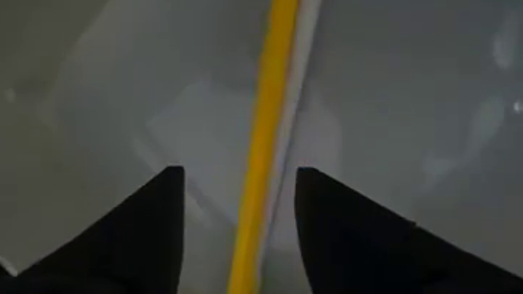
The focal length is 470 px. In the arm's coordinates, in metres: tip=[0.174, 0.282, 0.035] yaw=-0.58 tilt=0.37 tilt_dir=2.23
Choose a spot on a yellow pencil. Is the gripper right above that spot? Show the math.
Yellow pencil: pixel (274, 96)
Going straight down, the gripper lands at: (287, 140)
Offset right in the picture ≈ -0.003 m
Offset up in the picture ≈ 0.014 m
Picture right, in the arm's axes = (cos(yaw), sin(yaw)) = (cos(-0.58), sin(-0.58)) = (0.836, -0.548)
Picture up, in the arm's axes = (-sin(yaw), cos(yaw)) = (0.548, 0.836)
Move = offset right * picture right + offset up * picture up = -0.003 * (0.836, -0.548) + 0.014 * (0.548, 0.836) = (0.005, 0.013) m
New position = tip + move = (0.174, 0.282) + (0.005, 0.013) = (0.179, 0.295) m
Length of the move = sqrt(0.005^2 + 0.013^2) = 0.014 m
Lined up (within 0.02 m)? 0.014 < 0.02, so yes
